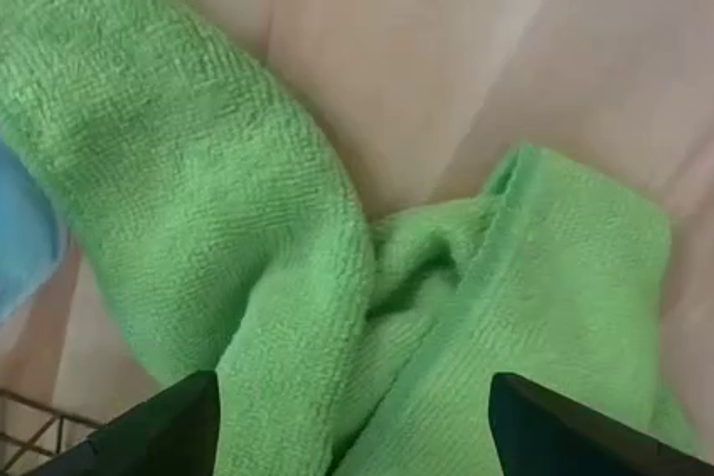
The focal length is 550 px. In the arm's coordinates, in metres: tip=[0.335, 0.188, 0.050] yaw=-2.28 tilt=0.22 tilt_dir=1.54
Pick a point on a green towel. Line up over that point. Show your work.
Green towel: at (359, 320)
Going straight down, the gripper lands at: (372, 334)
Error right in the image ≈ -0.002 m
Error up in the image ≈ 0.004 m
Image right, in the arm's axes = (cos(yaw), sin(yaw)) = (cos(-2.28), sin(-2.28)) = (-0.651, -0.759)
Image up, in the arm's axes = (-sin(yaw), cos(yaw)) = (0.759, -0.651)
Move = error right * image right + error up * image up = -0.002 * (-0.651, -0.759) + 0.004 * (0.759, -0.651) = (0.004, -0.001) m
New position = tip + move = (0.335, 0.188) + (0.004, -0.001) = (0.339, 0.187) m
Length of the move = sqrt(0.004^2 + (-0.001)^2) = 0.004 m
Lined up to begin with (within 0.02 m)? 0.004 < 0.02, so yes
